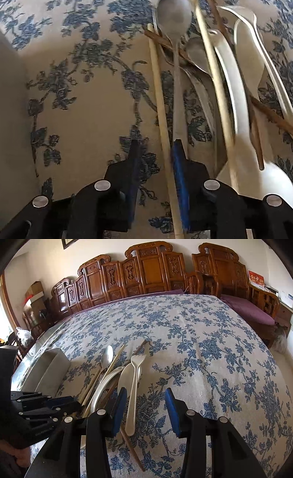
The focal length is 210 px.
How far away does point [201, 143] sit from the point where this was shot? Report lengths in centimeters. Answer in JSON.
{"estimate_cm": 13.6}
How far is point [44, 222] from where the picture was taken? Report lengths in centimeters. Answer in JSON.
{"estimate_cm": 6.2}
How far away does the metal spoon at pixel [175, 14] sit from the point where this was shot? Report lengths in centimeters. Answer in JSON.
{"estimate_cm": 16.9}
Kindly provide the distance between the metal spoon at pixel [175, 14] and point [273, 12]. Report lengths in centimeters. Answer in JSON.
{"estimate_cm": 12.9}
